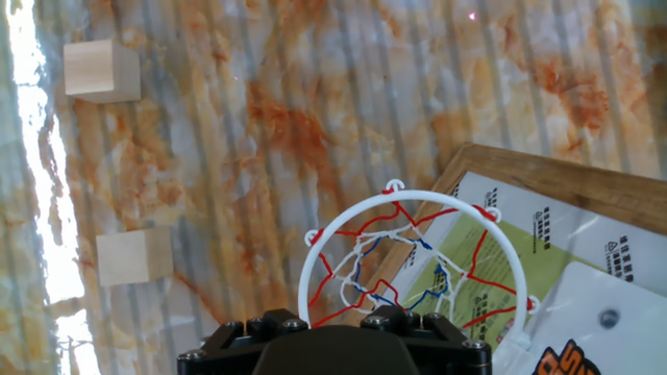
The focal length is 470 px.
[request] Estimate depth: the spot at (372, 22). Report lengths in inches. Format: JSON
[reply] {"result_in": 22.0}
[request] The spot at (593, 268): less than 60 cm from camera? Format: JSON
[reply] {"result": true}
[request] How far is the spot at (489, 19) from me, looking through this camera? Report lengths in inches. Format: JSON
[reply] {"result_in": 21.3}
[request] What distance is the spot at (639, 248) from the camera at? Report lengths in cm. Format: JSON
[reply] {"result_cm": 27.9}
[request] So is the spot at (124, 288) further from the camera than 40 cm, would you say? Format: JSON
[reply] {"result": true}
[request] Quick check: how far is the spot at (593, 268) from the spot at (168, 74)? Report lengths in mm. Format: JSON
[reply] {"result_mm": 514}
